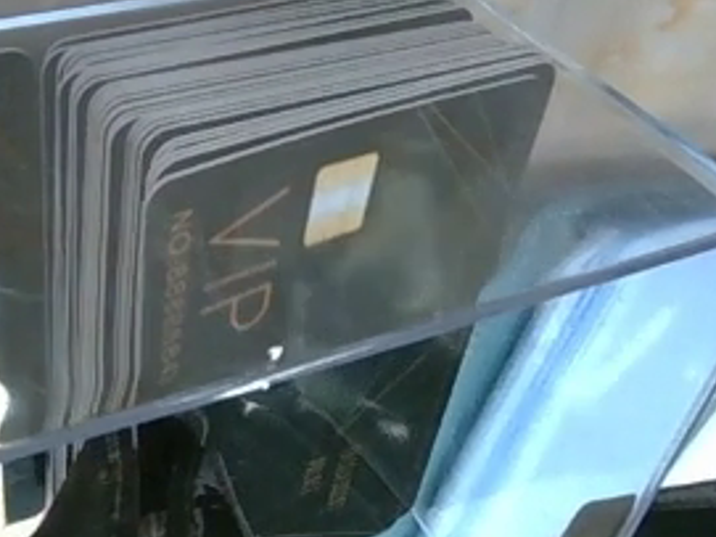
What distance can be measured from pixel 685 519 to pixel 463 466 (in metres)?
0.084

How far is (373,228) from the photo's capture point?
0.426 ft

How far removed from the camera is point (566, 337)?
218mm

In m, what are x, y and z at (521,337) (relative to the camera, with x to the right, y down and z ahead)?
(0.029, 0.013, 0.221)

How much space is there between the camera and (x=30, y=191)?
134 mm

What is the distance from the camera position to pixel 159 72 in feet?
0.420

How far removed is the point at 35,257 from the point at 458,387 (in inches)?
4.27

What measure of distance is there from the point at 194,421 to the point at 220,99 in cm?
4.2

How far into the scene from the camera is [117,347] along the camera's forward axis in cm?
12.7

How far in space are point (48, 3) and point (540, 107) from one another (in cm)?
5.8

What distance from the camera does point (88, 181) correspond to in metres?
0.126

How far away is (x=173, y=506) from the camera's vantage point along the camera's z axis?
0.116 m

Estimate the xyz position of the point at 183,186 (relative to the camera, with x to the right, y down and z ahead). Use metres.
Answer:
(-0.019, -0.009, 0.121)

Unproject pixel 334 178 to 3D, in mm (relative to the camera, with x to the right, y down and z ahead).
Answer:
(-3, -10, 128)

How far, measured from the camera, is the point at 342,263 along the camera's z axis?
0.129 meters

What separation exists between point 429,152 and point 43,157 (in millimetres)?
45

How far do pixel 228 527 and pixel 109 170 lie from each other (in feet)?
0.136

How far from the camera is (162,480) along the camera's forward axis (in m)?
0.128
